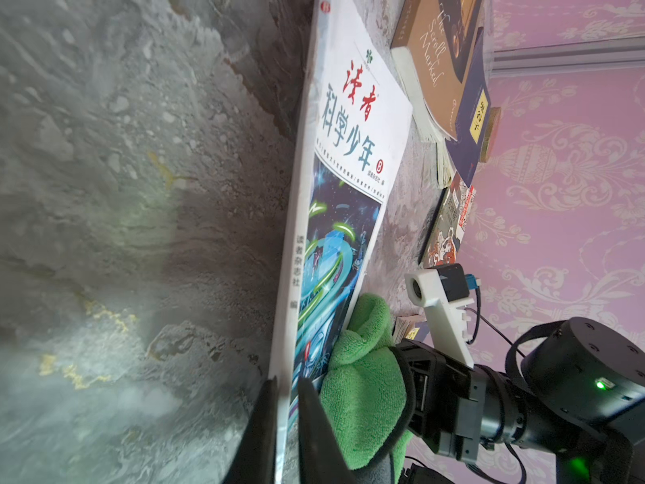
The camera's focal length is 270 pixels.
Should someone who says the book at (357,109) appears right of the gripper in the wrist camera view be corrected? No.
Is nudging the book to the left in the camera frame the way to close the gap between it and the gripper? Yes.
